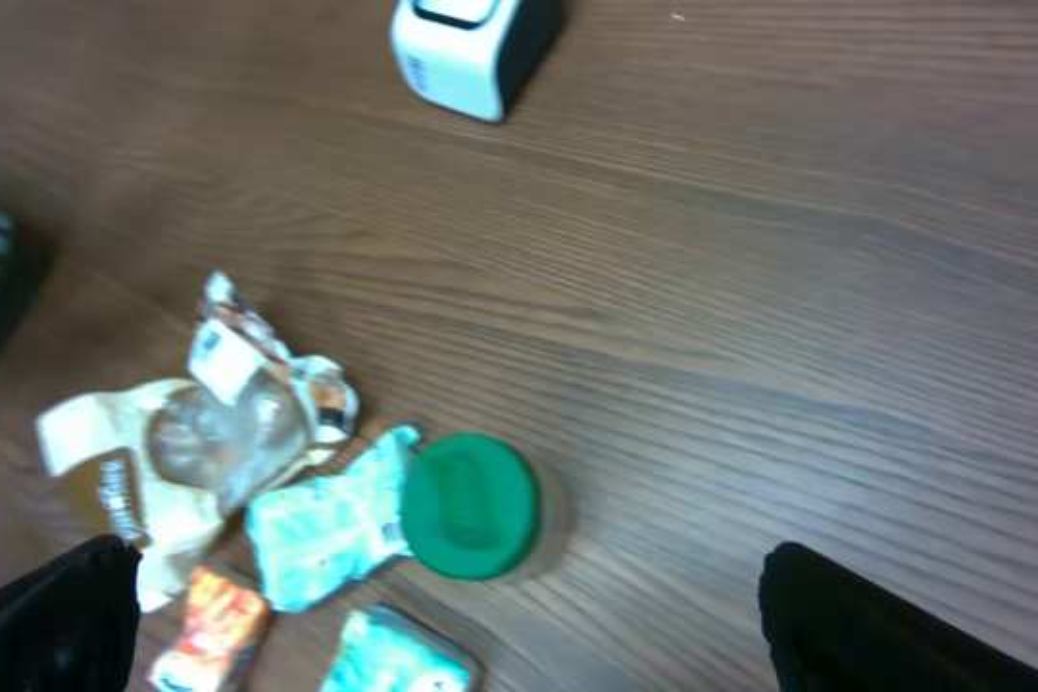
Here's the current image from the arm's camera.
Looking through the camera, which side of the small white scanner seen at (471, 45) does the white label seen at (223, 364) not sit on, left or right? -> right
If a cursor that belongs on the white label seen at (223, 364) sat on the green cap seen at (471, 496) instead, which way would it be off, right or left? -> right
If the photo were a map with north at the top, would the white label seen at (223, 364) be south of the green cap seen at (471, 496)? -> no
